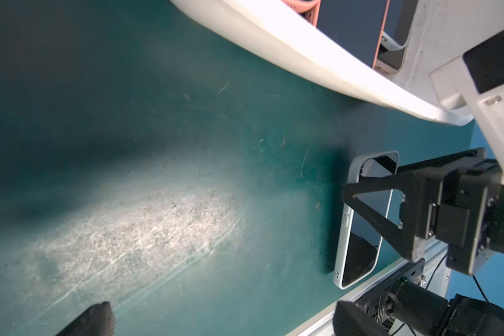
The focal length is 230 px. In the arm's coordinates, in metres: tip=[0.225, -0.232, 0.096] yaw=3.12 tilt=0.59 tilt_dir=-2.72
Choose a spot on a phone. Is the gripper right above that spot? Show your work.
Phone: at (360, 240)
Spot straight below the gripper: (163, 226)
Error right in the image ≈ 0.220 m
Error up in the image ≈ -0.060 m
Image right, in the arm's axes = (cos(yaw), sin(yaw)) = (cos(3.12), sin(3.12)) = (-1.000, 0.022)
Image up, in the arm's axes = (-sin(yaw), cos(yaw)) = (-0.022, -1.000)
Move = error right * image right + error up * image up = 0.220 * (-1.000, 0.022) + (-0.060) * (-0.022, -1.000) = (-0.219, 0.065) m
Target = tip + move = (0.225, -0.232) + (-0.219, 0.065) = (0.006, -0.167) m
Distance to move = sqrt((-0.219)^2 + 0.065^2) = 0.228 m
Lined up (within 0.02 m)? 0.228 >= 0.02, so no
